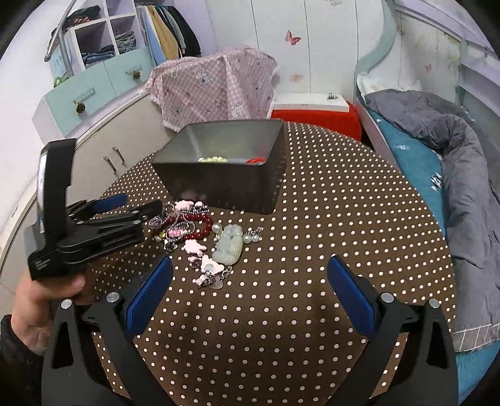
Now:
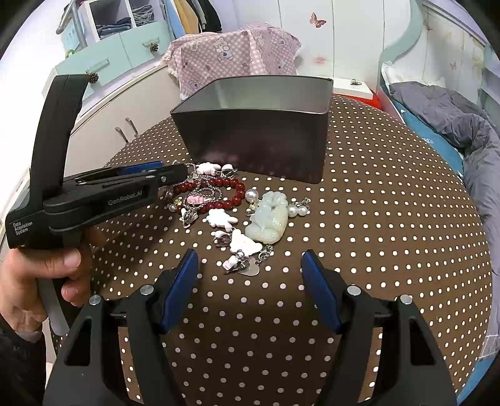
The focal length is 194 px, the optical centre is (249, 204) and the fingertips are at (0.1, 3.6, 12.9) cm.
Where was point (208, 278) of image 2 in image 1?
[187, 292]
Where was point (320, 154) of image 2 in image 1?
[268, 193]
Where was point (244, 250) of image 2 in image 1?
[210, 271]
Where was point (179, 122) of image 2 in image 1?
[157, 168]
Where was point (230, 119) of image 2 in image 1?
[196, 169]
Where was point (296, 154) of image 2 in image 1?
[249, 194]
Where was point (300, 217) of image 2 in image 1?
[254, 243]
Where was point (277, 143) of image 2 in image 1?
[234, 186]
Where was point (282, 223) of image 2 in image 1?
[237, 249]
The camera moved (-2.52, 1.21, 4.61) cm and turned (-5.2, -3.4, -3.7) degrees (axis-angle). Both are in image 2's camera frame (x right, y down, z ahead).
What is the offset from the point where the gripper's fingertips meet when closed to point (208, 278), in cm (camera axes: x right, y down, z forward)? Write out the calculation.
Match in image 1: (187, 292)
Lens distortion: too large to triangulate
Estimated depth ≈ 12.8 cm
Right of the camera ≈ -2.9 cm
Down from the camera ≈ 5.3 cm
Offset = (right, down, depth) - fingertips = (-2.9, 5.3, 12.8) - (0.1, 3.6, 12.9) = (-3.0, 1.7, -0.1) cm
Between the fingers? maybe
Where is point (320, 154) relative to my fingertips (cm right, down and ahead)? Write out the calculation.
Match in image 1: (268, 193)
Lens distortion: too large to triangulate
Estimated depth ≈ 14.0 cm
Right of the camera ≈ 5.6 cm
Down from the camera ≈ -3.9 cm
Offset = (right, down, depth) - fingertips = (5.6, -3.9, 14.0) - (0.1, 3.6, 12.9) = (5.5, -7.5, 1.1) cm
Between the fingers? no
